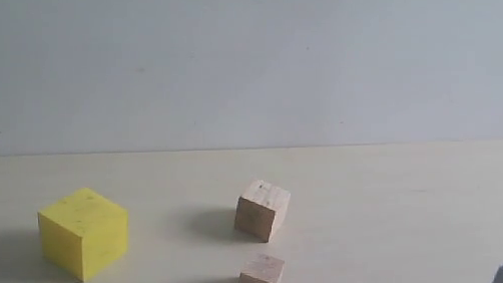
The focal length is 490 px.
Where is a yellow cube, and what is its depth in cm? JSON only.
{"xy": [84, 227], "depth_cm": 47.5}
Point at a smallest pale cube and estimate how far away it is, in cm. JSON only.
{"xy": [261, 275], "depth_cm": 49.4}
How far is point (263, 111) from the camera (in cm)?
73.5
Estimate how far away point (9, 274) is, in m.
0.491
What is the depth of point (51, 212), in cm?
48.5
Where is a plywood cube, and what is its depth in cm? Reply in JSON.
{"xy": [261, 212], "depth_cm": 58.0}
